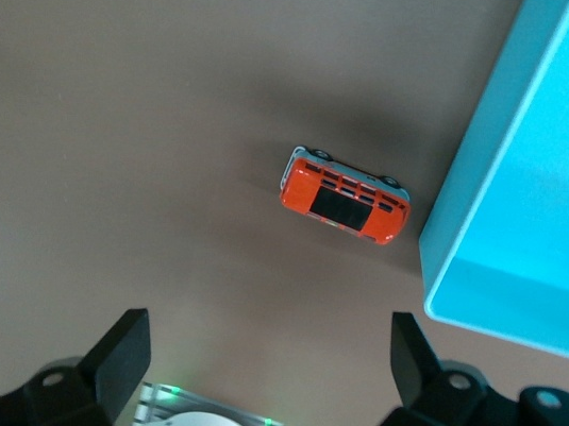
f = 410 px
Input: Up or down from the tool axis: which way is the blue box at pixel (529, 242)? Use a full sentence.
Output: For pointing at the blue box at pixel (529, 242), the required vertical shift in the gripper's own frame is down.
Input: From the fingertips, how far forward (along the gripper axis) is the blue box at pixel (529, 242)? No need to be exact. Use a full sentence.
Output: Along where the gripper points, the separation between its tips and the blue box at pixel (529, 242) is 24 cm.
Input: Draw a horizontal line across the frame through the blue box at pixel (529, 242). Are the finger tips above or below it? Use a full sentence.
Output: The finger tips appear below the blue box at pixel (529, 242) in the frame.
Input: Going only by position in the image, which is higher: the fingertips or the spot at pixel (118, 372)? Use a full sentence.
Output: In the image, the fingertips appear higher than the spot at pixel (118, 372).
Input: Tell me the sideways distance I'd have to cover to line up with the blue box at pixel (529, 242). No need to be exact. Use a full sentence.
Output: Laterally, the blue box at pixel (529, 242) lies away from the gripper tips by 24 cm to the right.
